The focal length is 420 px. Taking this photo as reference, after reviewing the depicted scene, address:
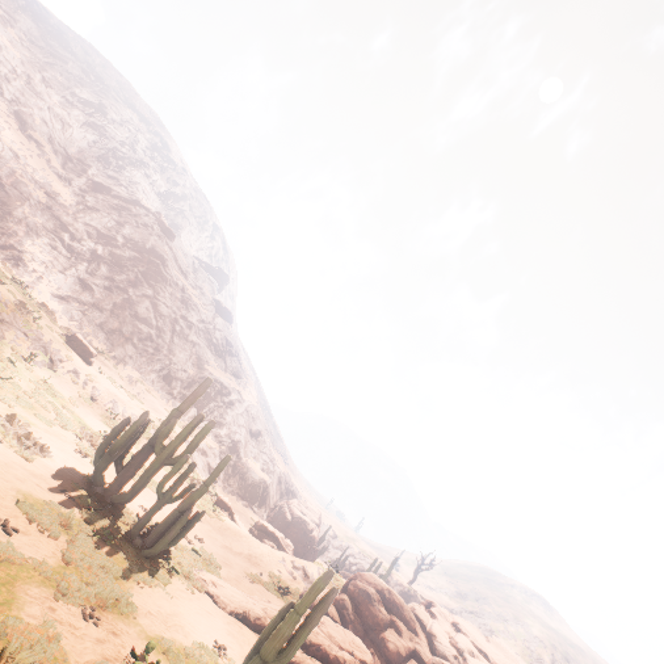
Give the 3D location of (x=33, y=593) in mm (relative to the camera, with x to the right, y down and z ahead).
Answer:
(-5388, 4742, 7280)

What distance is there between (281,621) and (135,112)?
309 feet

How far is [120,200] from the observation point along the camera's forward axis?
61632mm

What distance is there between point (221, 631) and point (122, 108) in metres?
87.6

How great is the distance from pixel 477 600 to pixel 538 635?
381 inches

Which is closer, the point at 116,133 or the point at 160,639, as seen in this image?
the point at 160,639

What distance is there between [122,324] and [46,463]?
32205mm

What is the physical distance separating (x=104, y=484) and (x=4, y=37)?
238 ft

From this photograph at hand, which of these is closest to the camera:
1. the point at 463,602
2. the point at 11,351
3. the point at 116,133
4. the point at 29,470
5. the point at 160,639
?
the point at 160,639

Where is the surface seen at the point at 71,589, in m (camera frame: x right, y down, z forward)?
(-5.16, 5.13, 7.99)

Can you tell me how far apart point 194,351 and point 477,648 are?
136ft

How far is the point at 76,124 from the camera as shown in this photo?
215ft

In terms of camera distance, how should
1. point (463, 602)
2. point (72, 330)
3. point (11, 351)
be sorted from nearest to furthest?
point (11, 351) < point (72, 330) < point (463, 602)

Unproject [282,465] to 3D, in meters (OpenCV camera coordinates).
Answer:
(-7.20, 19.63, 59.91)

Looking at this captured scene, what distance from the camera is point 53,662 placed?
616 cm

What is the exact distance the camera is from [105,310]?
42520 millimetres

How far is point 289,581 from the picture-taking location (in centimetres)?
2145

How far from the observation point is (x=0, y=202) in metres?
39.4

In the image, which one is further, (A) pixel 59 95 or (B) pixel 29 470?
(A) pixel 59 95

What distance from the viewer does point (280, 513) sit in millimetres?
44183

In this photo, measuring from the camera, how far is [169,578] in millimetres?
12480

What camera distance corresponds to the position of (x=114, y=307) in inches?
1723

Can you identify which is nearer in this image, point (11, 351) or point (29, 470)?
point (29, 470)
